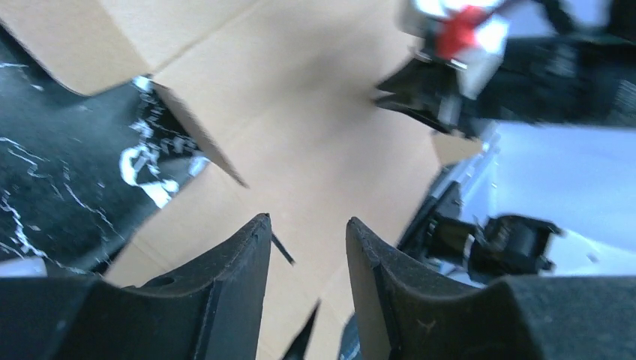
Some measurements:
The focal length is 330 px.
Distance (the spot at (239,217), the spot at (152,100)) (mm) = 95
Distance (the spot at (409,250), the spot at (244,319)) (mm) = 372
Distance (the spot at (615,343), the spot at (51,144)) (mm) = 194
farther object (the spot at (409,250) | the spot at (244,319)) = spot at (409,250)
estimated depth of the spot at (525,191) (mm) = 645
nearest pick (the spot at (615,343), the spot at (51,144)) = spot at (615,343)
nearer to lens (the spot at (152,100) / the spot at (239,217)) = spot at (152,100)
